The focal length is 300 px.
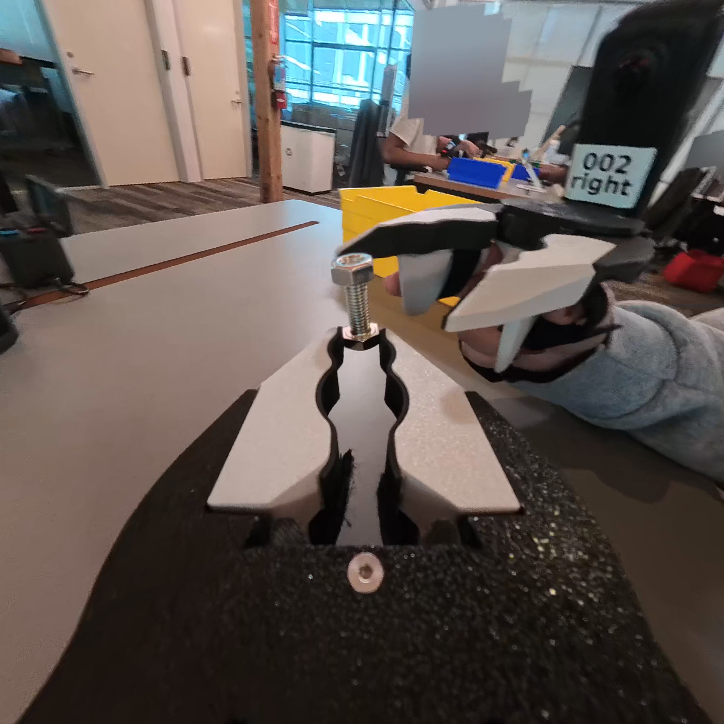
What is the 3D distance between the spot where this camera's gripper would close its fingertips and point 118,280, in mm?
354

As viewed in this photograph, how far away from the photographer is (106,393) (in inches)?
8.65

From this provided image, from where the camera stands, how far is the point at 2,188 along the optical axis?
128.8 centimetres

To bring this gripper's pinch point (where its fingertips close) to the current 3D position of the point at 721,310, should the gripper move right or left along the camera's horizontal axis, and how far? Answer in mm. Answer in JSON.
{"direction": "right", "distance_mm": 290}

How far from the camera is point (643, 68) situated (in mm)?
136

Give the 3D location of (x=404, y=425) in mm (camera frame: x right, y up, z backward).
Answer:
(12, -17, -83)

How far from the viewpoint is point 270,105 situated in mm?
2979

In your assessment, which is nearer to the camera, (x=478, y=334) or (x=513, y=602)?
(x=513, y=602)

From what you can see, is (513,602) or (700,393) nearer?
(513,602)

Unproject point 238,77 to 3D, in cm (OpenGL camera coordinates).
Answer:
(-162.0, 375.0, -399.8)

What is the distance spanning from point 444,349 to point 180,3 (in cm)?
503.9

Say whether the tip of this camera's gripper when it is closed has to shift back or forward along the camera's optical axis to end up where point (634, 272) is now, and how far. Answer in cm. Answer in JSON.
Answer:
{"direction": "back", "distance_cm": 2.7}

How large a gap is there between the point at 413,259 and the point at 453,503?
0.132 m

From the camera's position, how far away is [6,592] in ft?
0.423

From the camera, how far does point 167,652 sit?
4.1 cm

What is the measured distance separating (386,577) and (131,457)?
0.650ft

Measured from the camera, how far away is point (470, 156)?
89.70 inches

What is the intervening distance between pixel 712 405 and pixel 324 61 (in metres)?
6.698

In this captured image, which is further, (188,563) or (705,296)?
(705,296)

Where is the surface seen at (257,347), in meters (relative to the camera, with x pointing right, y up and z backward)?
(-0.099, 0.014, -0.287)

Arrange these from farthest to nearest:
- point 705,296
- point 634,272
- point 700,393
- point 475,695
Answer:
point 705,296
point 700,393
point 634,272
point 475,695

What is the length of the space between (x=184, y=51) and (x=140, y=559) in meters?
5.102

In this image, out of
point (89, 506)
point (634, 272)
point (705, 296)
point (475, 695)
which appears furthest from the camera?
point (705, 296)

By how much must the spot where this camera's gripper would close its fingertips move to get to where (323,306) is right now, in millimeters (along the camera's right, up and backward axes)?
(-47, 52, -215)

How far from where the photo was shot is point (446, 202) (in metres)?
0.548

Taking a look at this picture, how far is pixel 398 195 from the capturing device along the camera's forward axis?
0.530m

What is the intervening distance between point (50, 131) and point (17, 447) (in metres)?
4.242
